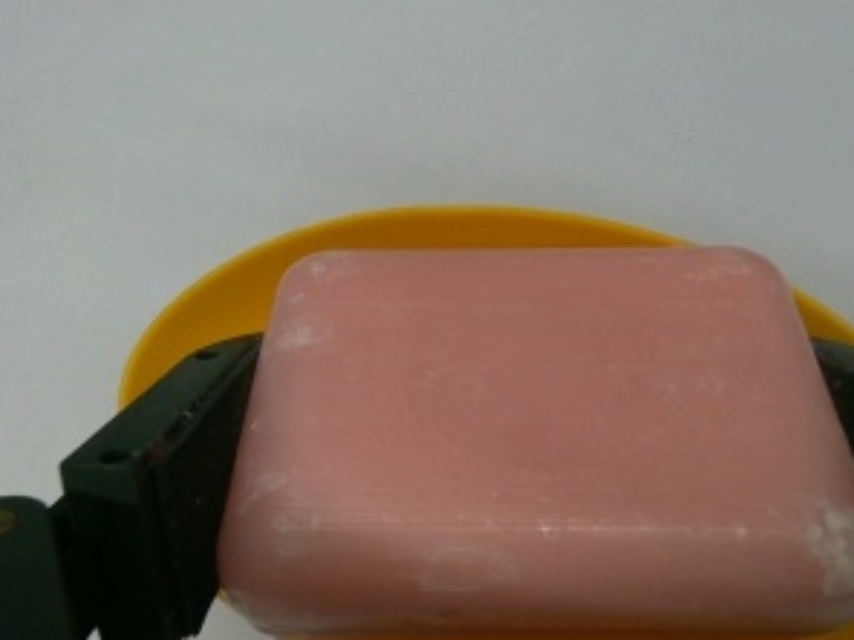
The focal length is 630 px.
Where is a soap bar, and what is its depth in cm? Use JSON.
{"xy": [546, 462], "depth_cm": 7.0}
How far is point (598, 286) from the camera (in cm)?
8.5
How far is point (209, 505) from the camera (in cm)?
7.5
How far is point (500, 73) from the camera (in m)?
0.191
